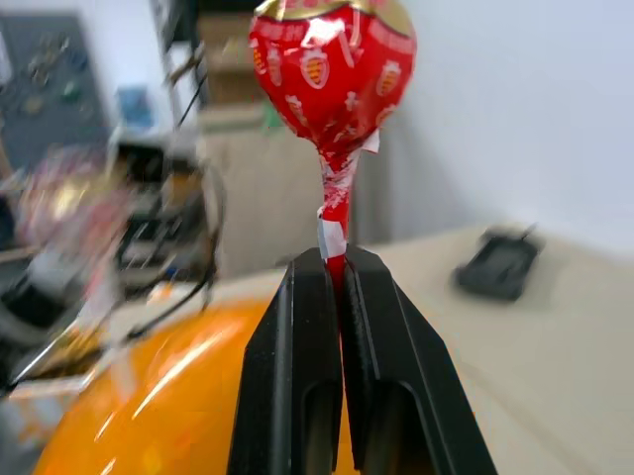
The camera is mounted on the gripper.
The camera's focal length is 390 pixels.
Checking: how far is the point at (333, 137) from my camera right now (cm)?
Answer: 7.6 cm.
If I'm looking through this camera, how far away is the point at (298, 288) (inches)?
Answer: 2.8 in.
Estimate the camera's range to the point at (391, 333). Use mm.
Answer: 64 mm.
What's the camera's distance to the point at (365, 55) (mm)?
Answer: 67 mm.
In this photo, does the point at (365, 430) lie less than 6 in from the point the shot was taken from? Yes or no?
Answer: Yes.
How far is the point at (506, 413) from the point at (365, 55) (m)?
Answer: 0.392 m.
